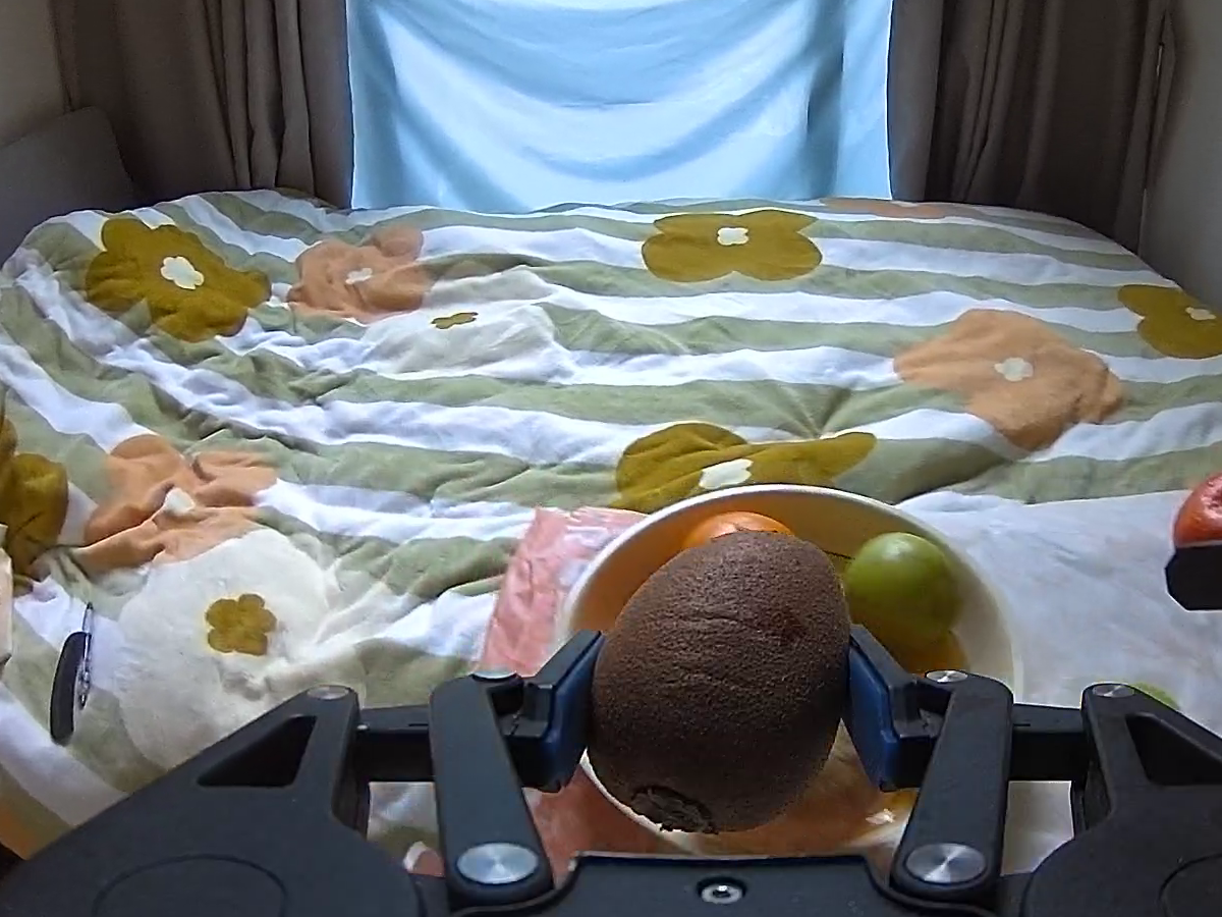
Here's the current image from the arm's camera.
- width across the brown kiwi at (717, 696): 0.042 m
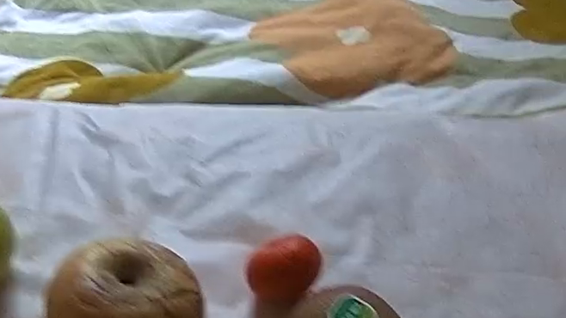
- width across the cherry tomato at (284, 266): 0.037 m
